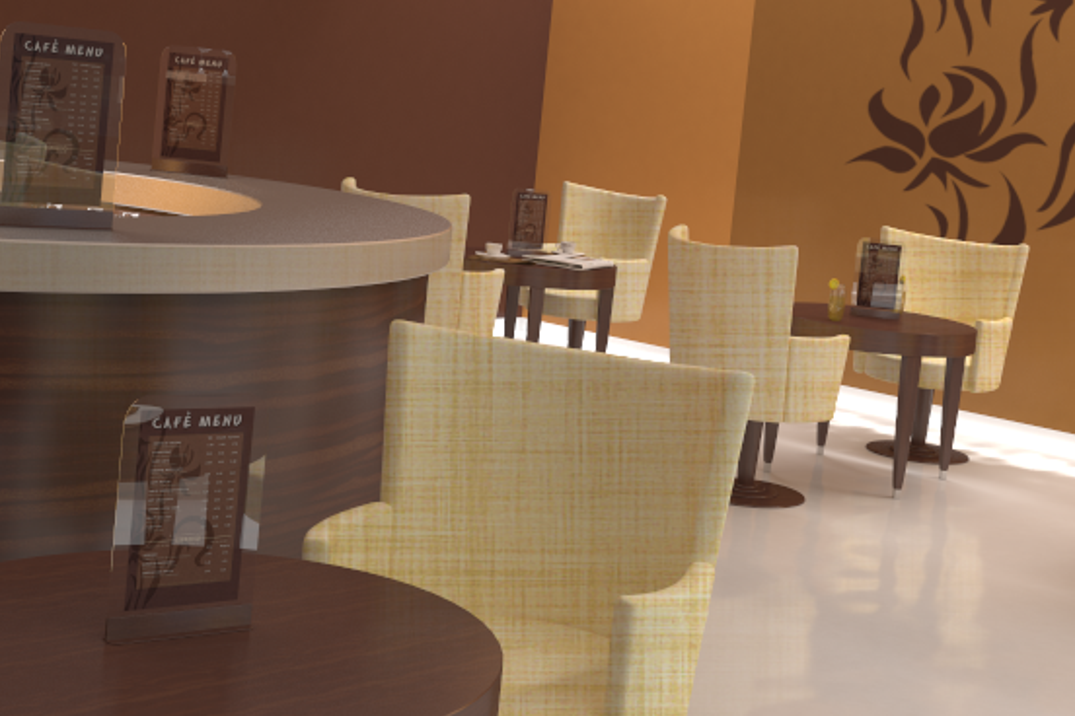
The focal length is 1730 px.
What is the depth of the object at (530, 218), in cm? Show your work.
Edge pixels: (527, 188), (519, 257)
Real size ~ 33.8 cm
Size in the image = sqrt((527 - 519)**2 + (257 - 188)**2) = 69 px
Distance = focal length * real size / size in the image = 1730 * 33.8 / 69 = 847.4 cm
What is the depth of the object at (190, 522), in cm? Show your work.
Edge pixels: (191, 408), (177, 634)
Real size ~ 31.4 cm
Size in the image = sqrt((191 - 177)**2 + (634 - 408)**2) = 226 px
Distance = focal length * real size / size in the image = 1730 * 31.4 / 226 = 240.4 cm
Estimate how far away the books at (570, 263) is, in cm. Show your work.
Edge pixels: (511, 257), (615, 263)
Real size ~ 49.4 cm
Size in the image = sqrt((615 - 511)**2 + (263 - 257)**2) = 104 px
Distance = focal length * real size / size in the image = 1730 * 49.4 / 104 = 821.8 cm
